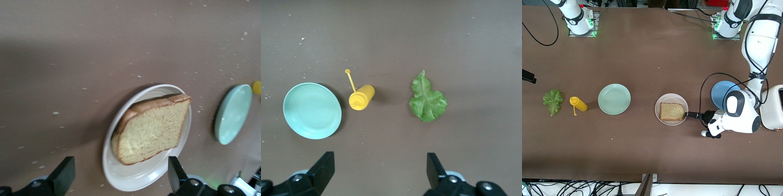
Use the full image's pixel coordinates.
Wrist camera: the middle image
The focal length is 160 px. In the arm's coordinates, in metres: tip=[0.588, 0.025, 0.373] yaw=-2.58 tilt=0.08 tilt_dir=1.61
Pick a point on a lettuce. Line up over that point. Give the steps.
Lettuce: pixel (427, 100)
Spot straight below the gripper: (392, 95)
Gap right in the image ≈ 0.115 m
Gap up in the image ≈ -0.014 m
Image right, in the arm's axes = (cos(yaw), sin(yaw)) = (cos(-2.58), sin(-2.58)) = (-0.846, -0.533)
Image up, in the arm's axes = (-sin(yaw), cos(yaw)) = (0.533, -0.846)
Move = gap right × image right + gap up × image up = 0.115 × (-0.846, -0.533) + (-0.014) × (0.533, -0.846) = (-0.105, -0.049) m
Goal = tip + move = (0.588, 0.025) + (-0.105, -0.049) = (0.483, -0.024) m
Distance to move = √((-0.105)² + (-0.049)²) = 0.116 m
Lined up before moving (within 0.02 m)? 0.116 ≥ 0.02, so no
